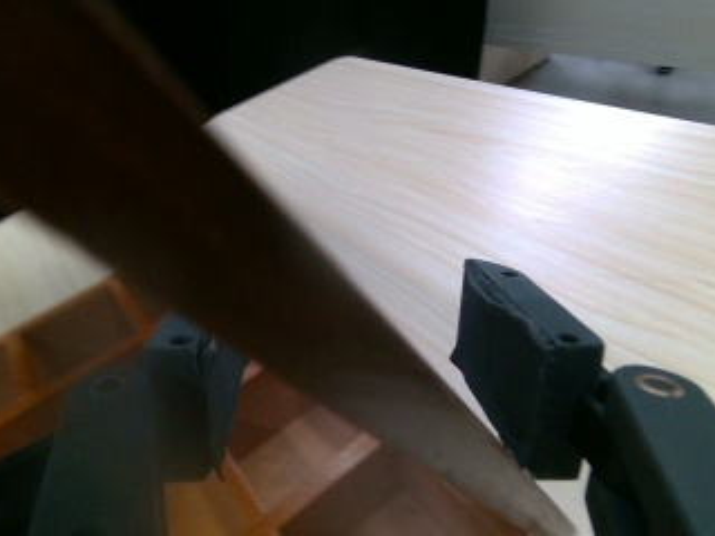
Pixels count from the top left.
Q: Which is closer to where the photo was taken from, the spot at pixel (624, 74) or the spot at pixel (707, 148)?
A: the spot at pixel (707, 148)
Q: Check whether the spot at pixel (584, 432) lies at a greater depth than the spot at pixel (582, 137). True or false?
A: false
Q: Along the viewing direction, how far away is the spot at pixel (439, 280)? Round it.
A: 32 centimeters
